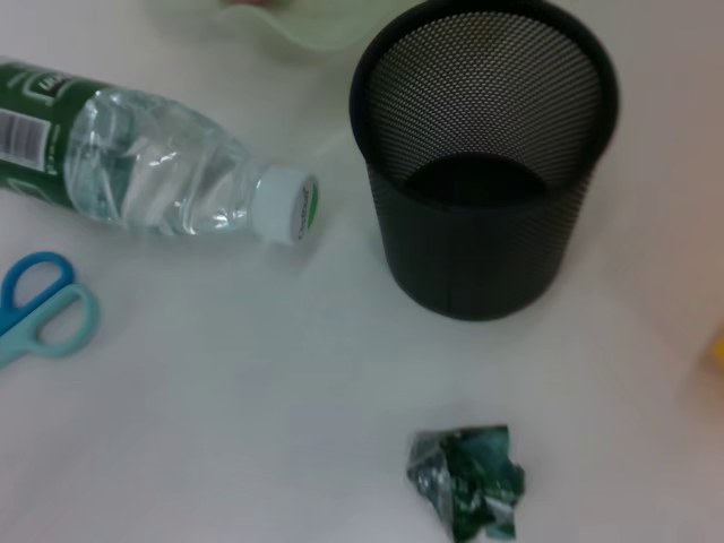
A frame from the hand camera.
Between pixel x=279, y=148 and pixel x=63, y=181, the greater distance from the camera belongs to pixel x=279, y=148.
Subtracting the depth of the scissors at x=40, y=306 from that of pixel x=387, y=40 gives -3.3 in.
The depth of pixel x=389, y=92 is 9.8 in.
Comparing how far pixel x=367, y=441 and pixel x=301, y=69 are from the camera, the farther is pixel x=301, y=69.
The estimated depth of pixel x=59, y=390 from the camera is 11.9 in.
